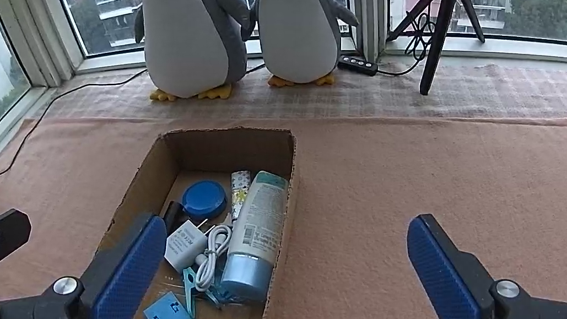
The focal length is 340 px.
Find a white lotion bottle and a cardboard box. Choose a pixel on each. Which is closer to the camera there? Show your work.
White lotion bottle: at (254, 244), depth ≈ 27.9 cm
Cardboard box: at (178, 160), depth ≈ 40.7 cm
Comparison: 27.9 < 40.7
Answer: white lotion bottle
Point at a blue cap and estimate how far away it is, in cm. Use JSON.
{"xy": [205, 197], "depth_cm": 35.6}
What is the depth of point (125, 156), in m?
0.46
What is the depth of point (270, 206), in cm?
31.9
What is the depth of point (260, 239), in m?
0.29
